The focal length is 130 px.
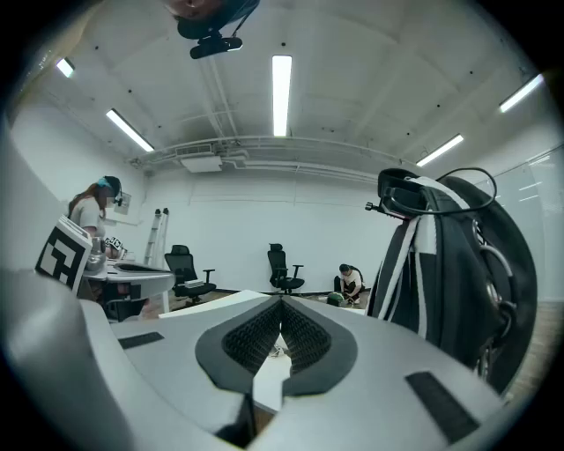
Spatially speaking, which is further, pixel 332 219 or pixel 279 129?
pixel 332 219

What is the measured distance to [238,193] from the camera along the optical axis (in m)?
2.830

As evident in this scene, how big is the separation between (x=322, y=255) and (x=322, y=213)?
942 millimetres

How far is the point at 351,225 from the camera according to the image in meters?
2.893

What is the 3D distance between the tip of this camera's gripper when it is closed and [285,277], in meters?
2.669

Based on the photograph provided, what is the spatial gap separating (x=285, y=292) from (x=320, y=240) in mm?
1304

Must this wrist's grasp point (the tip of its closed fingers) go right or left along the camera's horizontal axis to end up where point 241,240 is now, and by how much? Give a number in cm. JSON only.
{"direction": "left", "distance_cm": 85.8}

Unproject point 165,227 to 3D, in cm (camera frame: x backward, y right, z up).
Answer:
(-261.0, -285.0, 1.3)

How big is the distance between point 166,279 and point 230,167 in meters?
3.307

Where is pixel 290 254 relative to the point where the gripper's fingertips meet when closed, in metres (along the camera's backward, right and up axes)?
(-2.648, 0.182, -0.496)

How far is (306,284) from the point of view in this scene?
2707mm

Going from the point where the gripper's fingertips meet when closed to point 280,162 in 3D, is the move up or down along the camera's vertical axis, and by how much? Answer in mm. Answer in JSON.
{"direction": "up", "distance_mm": 1335}

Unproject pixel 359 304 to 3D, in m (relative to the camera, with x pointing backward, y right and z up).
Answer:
(-2.173, 1.534, -1.501)

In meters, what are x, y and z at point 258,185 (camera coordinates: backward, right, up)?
(-2.884, -0.529, 0.969)

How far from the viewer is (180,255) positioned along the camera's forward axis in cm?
181.6

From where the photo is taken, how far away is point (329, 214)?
290.1 cm

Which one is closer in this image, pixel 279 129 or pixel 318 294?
pixel 279 129

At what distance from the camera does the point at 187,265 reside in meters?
1.843

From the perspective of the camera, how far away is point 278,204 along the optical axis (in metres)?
2.861

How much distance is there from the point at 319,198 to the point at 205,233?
8.770 ft

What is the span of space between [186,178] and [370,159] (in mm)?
4816

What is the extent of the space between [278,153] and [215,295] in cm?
334.5

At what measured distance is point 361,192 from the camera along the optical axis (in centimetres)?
301.9

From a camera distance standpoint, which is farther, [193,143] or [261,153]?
[261,153]

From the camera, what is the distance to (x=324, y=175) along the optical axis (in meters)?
2.705
